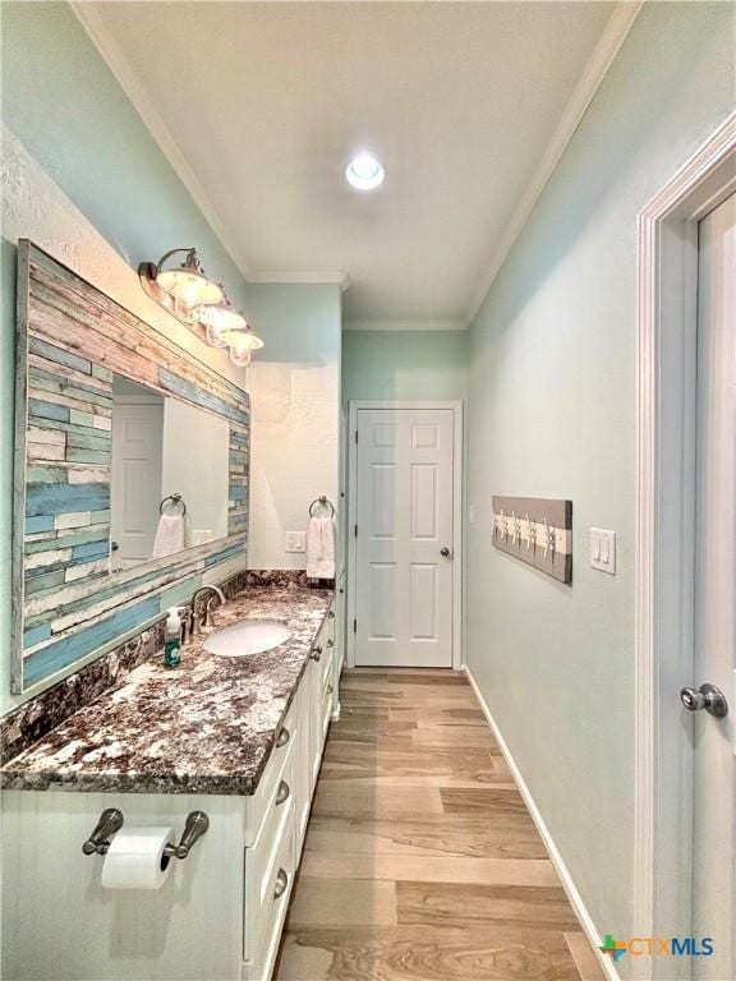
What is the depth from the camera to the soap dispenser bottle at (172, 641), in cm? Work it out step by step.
Opposite edges: (173, 607), (172, 667)
Physical size across the view ≈ 19.1 cm
Apparent size = √((173 - 172)² + (667 - 607)²) = 60 px
Focal length ≈ 400 px
Depth = focal length × physical size / apparent size = 400 × 19.1 / 60 = 127.3 cm
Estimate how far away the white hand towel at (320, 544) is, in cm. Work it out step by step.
Opposite edges: (320, 516), (320, 579)
Physical size across the view ≈ 34.1 cm
Apparent size = 579 - 516 = 63 px
Depth = focal length × physical size / apparent size = 400 × 34.1 / 63 = 216.5 cm
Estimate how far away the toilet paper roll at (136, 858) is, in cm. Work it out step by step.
Opposite edges: (103, 859), (171, 859)
Physical size across the view ≈ 12.2 cm
Apparent size = 171 - 103 = 68 px
Depth = focal length × physical size / apparent size = 400 × 12.2 / 68 = 71.8 cm
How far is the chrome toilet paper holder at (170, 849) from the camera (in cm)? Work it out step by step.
Opposite edges: (92, 830), (204, 834)
Physical size across the view ≈ 21.3 cm
Apparent size = √((204 - 92)² + (834 - 830)²) = 112 px
Depth = focal length × physical size / apparent size = 400 × 21.3 / 112 = 76.1 cm
